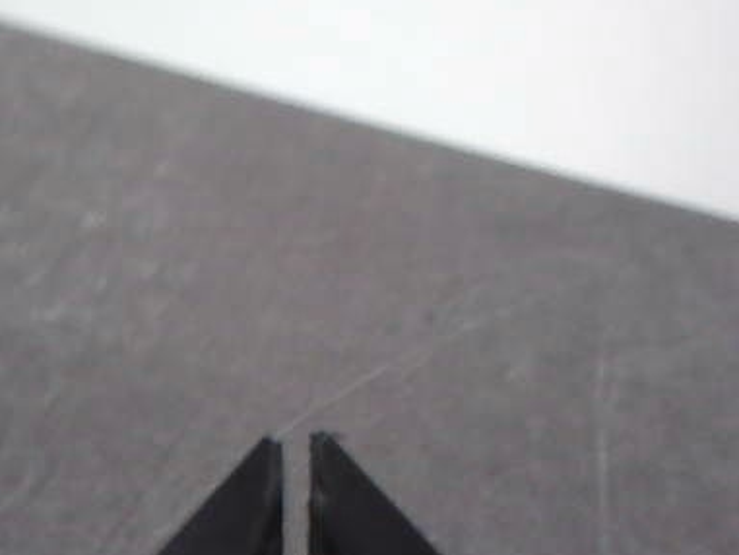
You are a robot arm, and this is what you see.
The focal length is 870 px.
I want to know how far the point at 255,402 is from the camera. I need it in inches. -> About 14.4 in from the camera.
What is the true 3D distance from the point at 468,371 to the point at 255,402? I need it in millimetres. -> approx 118 mm
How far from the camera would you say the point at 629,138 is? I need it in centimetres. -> It's about 71.0 cm away.
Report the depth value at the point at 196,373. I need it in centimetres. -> Around 36.9 cm.
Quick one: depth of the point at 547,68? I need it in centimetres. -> 68.5 cm from the camera.
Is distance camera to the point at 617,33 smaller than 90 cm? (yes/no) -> Yes
